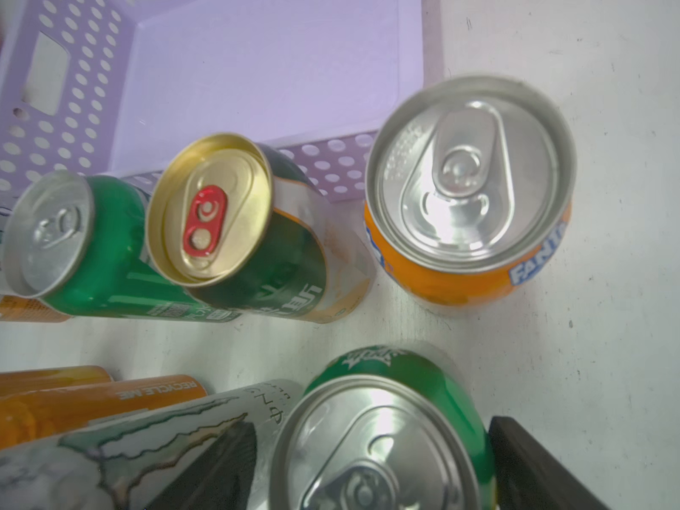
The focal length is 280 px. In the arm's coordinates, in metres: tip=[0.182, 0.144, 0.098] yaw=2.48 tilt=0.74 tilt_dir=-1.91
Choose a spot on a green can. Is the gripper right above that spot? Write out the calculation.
Green can: pixel (386, 445)
Going straight down, the gripper lands at: (356, 429)
Offset right in the picture ≈ 0.014 m
Offset up in the picture ≈ 0.003 m
Picture right, in the arm's axes = (cos(yaw), sin(yaw)) = (cos(2.48), sin(2.48)) = (-0.789, 0.614)
Picture up, in the arm's axes = (-sin(yaw), cos(yaw)) = (-0.614, -0.789)
Move = offset right × picture right + offset up × picture up = 0.014 × (-0.789, 0.614) + 0.003 × (-0.614, -0.789) = (-0.013, 0.006) m
Goal = tip + move = (0.182, 0.144) + (-0.013, 0.006) = (0.169, 0.150) m
Length of the move = √((-0.013)² + 0.006²) = 0.014 m
Lined up (within 0.02 m)? 0.014 < 0.02, so yes
